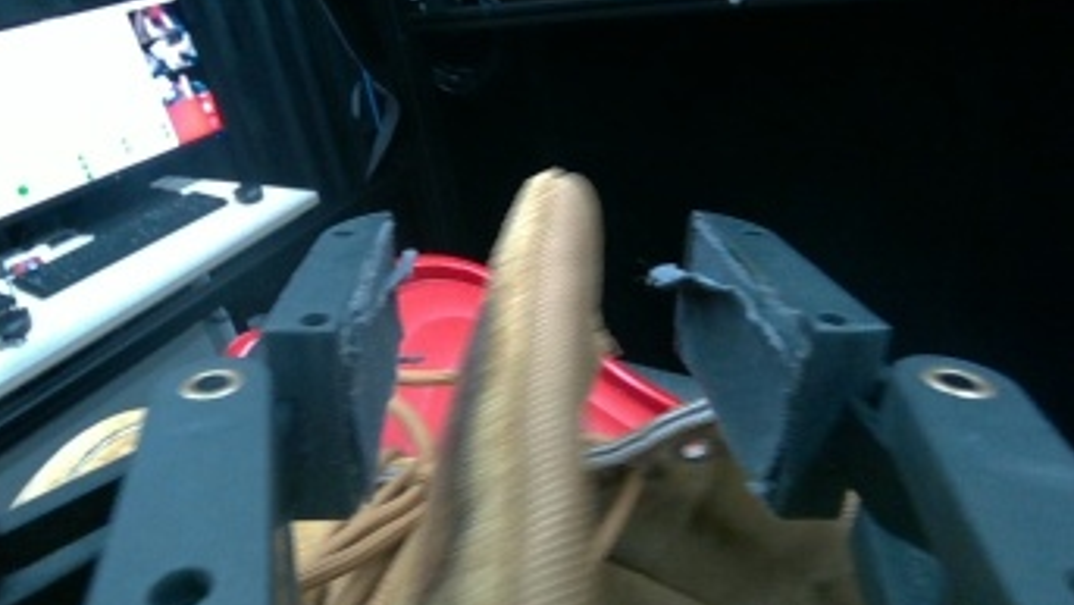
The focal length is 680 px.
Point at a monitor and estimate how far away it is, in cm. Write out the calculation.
Pixel: (45, 101)
Opposite edges: (27, 27), (83, 186)
Size in the image = √((83 - 27)² + (186 - 27)²) = 169 px
Physical size ≈ 35.2 cm
Depth = focal length · physical size / size in the image = 680 · 35.2 / 169 = 141.6 cm
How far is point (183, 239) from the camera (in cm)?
144.1
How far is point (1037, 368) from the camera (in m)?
1.114
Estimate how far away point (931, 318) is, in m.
1.181
